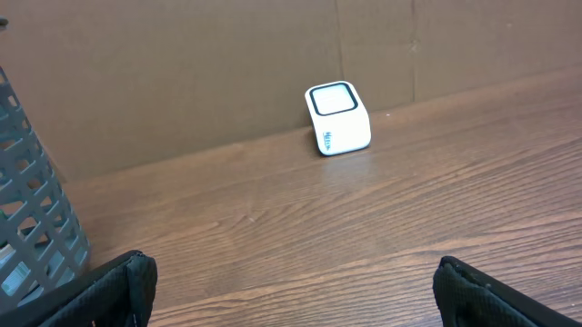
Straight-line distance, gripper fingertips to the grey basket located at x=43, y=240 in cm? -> 29.6
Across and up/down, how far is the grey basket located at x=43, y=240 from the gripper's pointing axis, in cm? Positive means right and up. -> [-23.3, -11.2]
